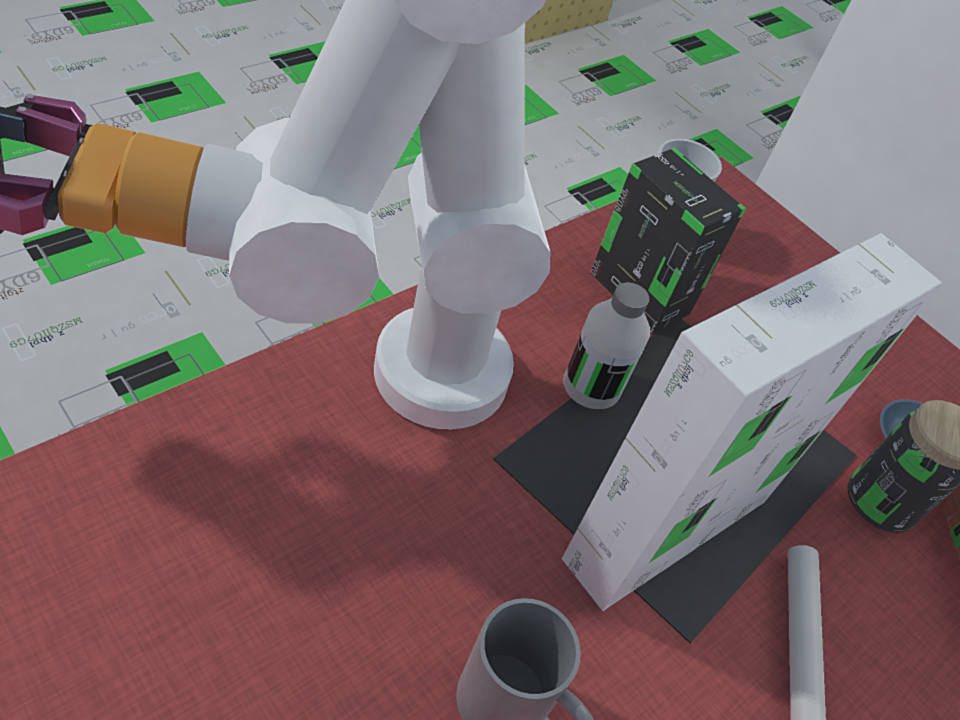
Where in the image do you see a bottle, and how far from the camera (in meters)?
(608,348), 0.788 meters

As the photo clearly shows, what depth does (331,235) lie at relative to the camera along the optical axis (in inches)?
22.27

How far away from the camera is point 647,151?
7.773ft

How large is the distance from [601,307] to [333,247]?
299 mm

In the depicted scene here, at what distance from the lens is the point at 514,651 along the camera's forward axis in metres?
0.675

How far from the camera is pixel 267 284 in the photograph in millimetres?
590

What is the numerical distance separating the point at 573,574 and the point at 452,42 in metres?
0.429

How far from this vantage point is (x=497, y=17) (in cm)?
50.8

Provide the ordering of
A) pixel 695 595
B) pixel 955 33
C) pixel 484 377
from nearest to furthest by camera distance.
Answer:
pixel 695 595
pixel 484 377
pixel 955 33

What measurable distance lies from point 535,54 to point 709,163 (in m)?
1.725

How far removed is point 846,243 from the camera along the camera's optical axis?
1.242 m

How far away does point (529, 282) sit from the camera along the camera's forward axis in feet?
2.252

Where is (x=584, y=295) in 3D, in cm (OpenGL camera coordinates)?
(11.0, 6.8, -95.0)

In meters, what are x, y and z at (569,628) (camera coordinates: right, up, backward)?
(0.060, -0.180, -0.605)

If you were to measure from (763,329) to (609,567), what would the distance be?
0.241 m

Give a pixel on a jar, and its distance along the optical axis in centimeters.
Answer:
(910,469), 76.1 centimeters

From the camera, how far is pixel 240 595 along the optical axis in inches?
26.74

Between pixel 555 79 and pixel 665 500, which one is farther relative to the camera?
pixel 555 79
